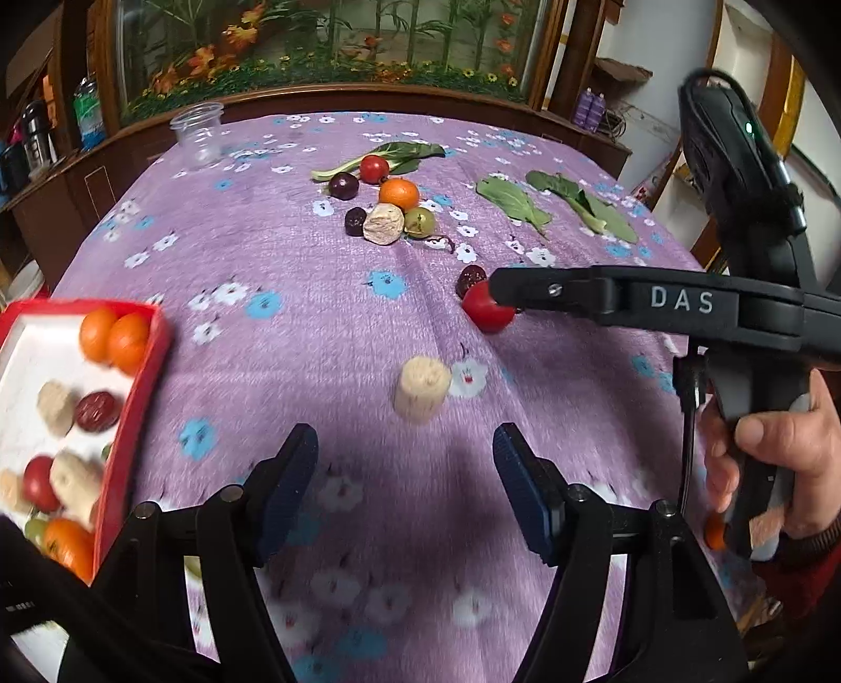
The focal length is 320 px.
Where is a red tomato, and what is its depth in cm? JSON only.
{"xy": [489, 316], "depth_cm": 19.1}
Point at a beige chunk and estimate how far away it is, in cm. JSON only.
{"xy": [383, 224], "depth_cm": 23.4}
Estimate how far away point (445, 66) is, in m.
0.956
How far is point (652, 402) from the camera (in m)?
0.187
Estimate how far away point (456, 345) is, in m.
0.184
